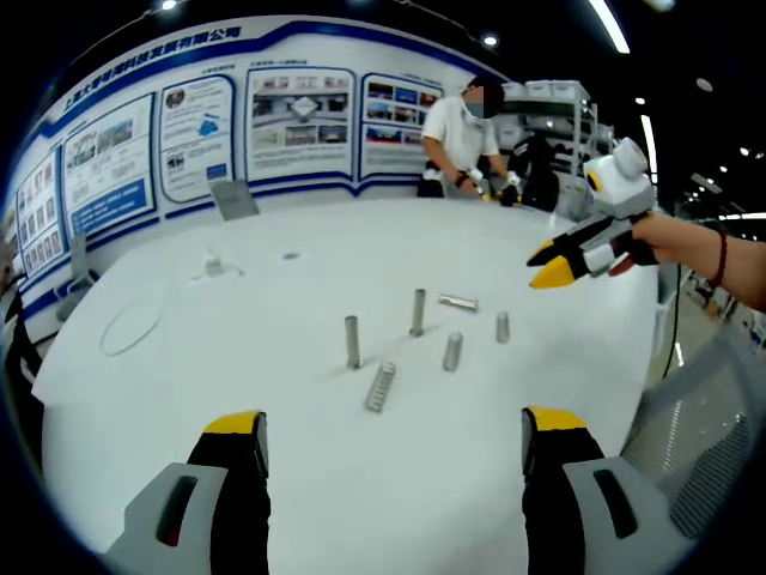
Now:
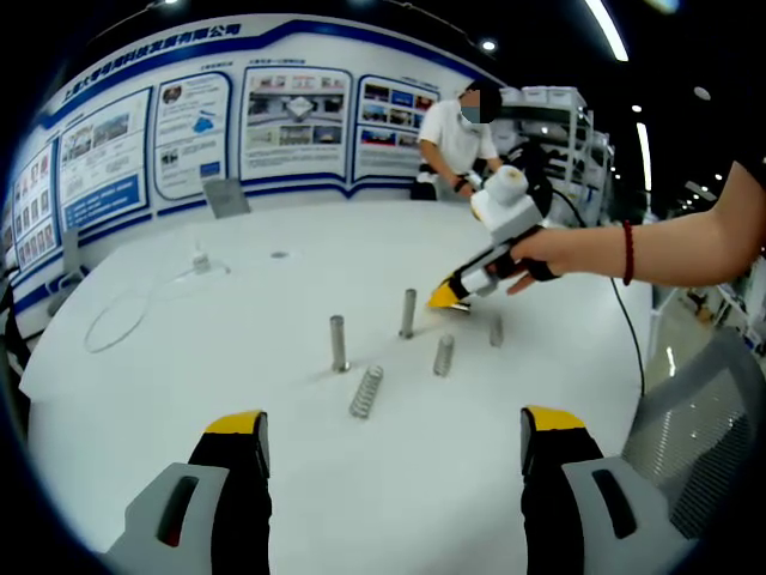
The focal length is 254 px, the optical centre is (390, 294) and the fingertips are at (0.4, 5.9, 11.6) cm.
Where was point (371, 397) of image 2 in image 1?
[384, 392]
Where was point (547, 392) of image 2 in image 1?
[552, 388]
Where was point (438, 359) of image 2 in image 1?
[447, 356]
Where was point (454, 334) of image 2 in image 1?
[462, 331]
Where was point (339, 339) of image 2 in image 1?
[353, 338]
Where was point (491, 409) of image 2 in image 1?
[496, 405]
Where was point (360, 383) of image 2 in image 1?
[374, 380]
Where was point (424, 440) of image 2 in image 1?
[433, 432]
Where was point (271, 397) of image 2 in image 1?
[283, 396]
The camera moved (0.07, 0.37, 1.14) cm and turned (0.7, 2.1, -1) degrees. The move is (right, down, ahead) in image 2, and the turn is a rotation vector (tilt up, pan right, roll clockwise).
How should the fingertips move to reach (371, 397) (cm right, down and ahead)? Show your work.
Match in image 1: (384, 392)
Lens distortion: small
Without the rotation = (384, 392) rotated by (-0.7, -2.1, 1) degrees = (373, 396)
Disparity in x = 373 − 371 = 2 px, too small to triangulate
Estimated depth ≈ 20.3 cm
Right of the camera ≈ -1.6 cm
Down from the camera ≈ 8.8 cm
From the fingertips = (right, down, depth) − fingertips = (-1.6, 8.8, 20.3) − (0.4, 5.9, 11.6) = (-2.0, 2.9, 8.7) cm
Would closing now pinch that exact spot? no
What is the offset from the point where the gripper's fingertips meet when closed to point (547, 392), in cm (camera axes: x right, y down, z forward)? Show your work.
Match in image 1: (552, 388)
Lens distortion: too large to triangulate
Estimated depth ≈ 21.1 cm
Right of the camera ≈ 16.2 cm
Down from the camera ≈ 10.1 cm
From the fingertips = (right, down, depth) − fingertips = (16.2, 10.1, 21.1) − (0.4, 5.9, 11.6) = (15.8, 4.2, 9.5) cm
Would closing now pinch that exact spot? no
